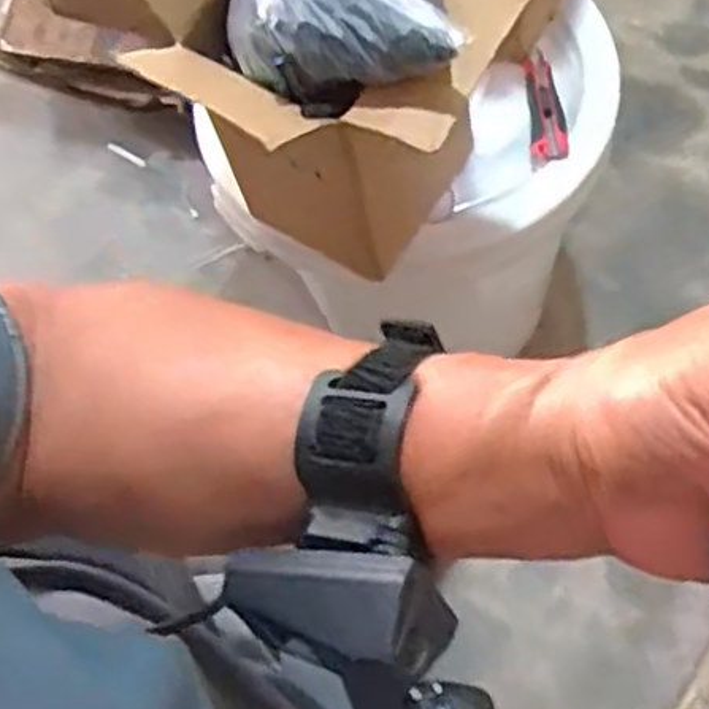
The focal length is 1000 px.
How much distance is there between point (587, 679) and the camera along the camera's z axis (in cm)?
128.8

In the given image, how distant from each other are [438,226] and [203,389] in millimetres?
718

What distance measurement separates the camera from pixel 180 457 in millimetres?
334

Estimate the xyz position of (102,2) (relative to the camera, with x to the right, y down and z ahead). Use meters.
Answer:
(-0.351, -0.499, 1.398)

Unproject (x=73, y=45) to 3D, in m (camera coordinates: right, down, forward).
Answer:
(-0.417, -0.469, 1.508)

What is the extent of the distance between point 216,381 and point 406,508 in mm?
75

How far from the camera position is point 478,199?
1.016 metres

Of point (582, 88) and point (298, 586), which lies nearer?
point (298, 586)

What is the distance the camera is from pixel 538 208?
3.320ft

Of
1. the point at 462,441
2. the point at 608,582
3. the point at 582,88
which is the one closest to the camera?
the point at 462,441

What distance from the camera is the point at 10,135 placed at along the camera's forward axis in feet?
5.879

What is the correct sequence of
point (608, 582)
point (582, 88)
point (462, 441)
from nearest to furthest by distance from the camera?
point (462, 441), point (582, 88), point (608, 582)

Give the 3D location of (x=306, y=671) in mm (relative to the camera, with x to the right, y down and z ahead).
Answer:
(-20, 147, 499)

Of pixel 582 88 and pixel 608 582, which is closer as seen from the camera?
pixel 582 88

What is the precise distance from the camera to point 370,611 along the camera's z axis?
29.3 centimetres

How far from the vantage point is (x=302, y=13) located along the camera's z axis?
27.96 inches

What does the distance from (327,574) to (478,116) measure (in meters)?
0.821

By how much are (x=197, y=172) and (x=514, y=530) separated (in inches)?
56.62

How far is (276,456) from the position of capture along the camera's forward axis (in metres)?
0.326

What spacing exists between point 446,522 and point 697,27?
63.47 inches

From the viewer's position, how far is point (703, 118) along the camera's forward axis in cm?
160.0

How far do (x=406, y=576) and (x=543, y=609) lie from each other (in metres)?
1.088
